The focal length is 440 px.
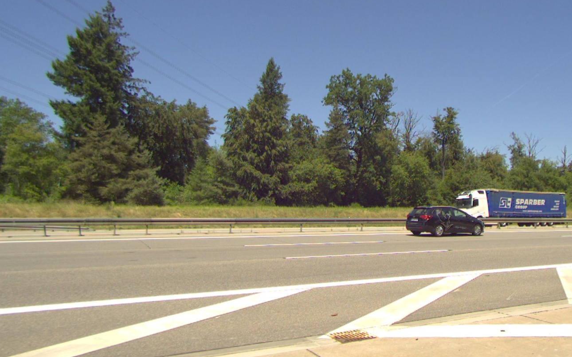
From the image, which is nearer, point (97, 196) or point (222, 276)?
point (222, 276)

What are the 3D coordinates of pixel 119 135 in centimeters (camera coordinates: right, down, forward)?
(-2130, -525, 5874)

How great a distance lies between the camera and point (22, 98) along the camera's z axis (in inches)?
2881

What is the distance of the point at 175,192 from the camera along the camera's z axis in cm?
6915

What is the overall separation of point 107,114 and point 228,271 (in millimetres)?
57045

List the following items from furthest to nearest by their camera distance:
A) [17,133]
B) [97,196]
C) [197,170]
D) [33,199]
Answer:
[197,170]
[97,196]
[17,133]
[33,199]

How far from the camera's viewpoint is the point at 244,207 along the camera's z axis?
176 ft

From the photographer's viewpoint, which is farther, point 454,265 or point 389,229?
point 389,229

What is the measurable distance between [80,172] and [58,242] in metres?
45.2

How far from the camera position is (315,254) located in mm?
12181

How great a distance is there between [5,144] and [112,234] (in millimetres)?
46119

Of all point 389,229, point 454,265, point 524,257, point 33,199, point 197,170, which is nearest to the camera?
point 454,265

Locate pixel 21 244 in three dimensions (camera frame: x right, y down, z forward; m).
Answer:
(-8.15, 1.98, 14.16)

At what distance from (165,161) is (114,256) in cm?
6586

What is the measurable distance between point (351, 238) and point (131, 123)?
61.4 metres

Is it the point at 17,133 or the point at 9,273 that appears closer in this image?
the point at 9,273

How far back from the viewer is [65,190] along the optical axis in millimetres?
56404

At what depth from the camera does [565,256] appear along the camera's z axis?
12.2 meters

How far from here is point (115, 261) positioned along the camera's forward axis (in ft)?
34.3

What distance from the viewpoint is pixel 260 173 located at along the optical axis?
6858 centimetres

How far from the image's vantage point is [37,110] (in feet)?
240

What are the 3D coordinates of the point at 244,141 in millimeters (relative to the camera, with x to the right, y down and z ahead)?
(-6690, -5721, 72336)

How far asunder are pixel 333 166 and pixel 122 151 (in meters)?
32.2
